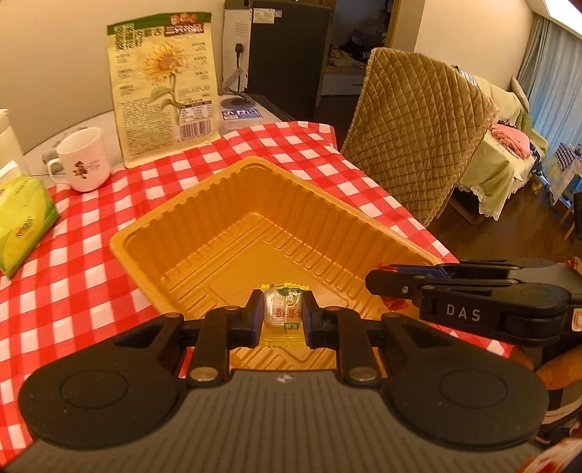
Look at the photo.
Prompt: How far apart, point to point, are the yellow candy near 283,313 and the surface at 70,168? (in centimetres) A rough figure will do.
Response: Straight line: 40 centimetres.

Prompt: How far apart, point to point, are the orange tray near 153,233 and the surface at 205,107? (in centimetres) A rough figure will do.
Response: Straight line: 30 centimetres.

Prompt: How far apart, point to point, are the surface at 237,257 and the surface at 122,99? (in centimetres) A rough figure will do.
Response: Straight line: 33 centimetres.

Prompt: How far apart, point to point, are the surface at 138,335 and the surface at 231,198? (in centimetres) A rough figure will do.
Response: Straight line: 26 centimetres.

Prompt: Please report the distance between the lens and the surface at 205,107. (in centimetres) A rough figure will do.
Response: About 45 centimetres.

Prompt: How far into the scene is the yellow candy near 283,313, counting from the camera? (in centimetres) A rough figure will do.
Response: Estimated at 13 centimetres.

